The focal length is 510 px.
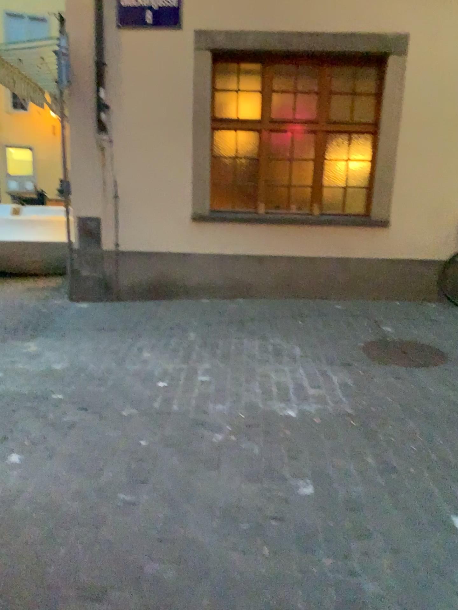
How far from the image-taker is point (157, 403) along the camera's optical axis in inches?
134

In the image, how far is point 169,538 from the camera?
6.63 feet

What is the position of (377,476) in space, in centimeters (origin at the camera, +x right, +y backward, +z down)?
(73, -250, 88)

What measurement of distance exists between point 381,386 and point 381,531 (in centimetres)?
179

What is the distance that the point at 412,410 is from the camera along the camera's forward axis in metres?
3.32

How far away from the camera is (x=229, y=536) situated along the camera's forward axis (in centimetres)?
204

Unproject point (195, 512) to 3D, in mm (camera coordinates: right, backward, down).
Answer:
(-139, -2184, 921)

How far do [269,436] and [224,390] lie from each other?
2.57 feet

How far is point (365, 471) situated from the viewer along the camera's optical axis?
2.54 m

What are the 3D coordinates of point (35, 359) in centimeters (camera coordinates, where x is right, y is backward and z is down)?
(-164, -434, 53)

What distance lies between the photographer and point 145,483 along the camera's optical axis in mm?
2404

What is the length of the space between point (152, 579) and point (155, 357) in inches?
107

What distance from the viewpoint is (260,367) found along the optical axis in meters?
4.19

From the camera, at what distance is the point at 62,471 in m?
2.52

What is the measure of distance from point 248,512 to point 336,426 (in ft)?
3.43

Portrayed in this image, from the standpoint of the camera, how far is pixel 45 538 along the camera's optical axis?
2.01 metres

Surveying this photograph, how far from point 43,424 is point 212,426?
1.03 meters
